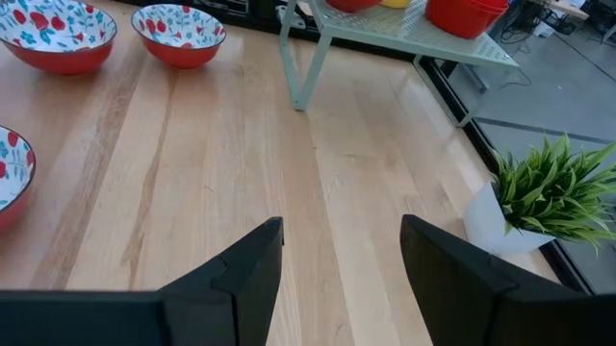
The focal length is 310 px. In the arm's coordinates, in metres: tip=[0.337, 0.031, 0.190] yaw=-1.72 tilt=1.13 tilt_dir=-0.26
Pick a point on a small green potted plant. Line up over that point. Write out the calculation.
Small green potted plant: at (540, 205)
Spot straight below the gripper: below the picture
Gap right in the picture ≈ 0.247 m
Gap up in the picture ≈ 0.128 m
Picture right, in the arm's axes = (cos(yaw), sin(yaw)) = (cos(-1.72), sin(-1.72)) = (-0.149, -0.989)
Picture up, in the arm's axes = (-sin(yaw), cos(yaw)) = (0.989, -0.149)
Move = gap right × picture right + gap up × picture up = 0.247 × (-0.149, -0.989) + 0.128 × (0.989, -0.149) = (0.090, -0.263) m
Goal = tip + move = (0.337, 0.031) + (0.090, -0.263) = (0.427, -0.232) m
Length of the move = √(0.090² + (-0.263)²) = 0.278 m
Lined up to begin with (within 0.02 m)? 0.278 ≥ 0.02, so no
